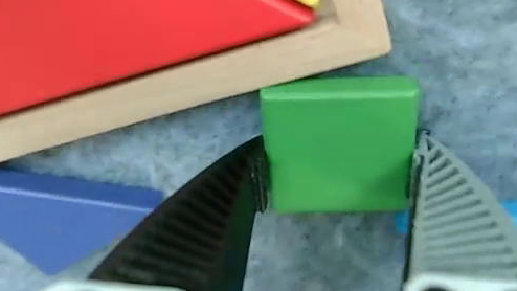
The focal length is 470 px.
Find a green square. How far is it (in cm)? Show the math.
Position in the image: (340, 134)
Edge pixels: (264, 145), (413, 143)
Apparent span = sqrt((413 - 264)^2 + (145 - 143)^2) = 149 px
Real span ≈ 3.8 cm
Distance = focal length * real span / apparent span = 470 * 3.8 / 149 = 12.0 cm
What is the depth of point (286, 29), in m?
0.11
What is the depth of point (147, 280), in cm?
8.1
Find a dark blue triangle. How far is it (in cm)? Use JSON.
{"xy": [54, 219], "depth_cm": 13.7}
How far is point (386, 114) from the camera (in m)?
0.12
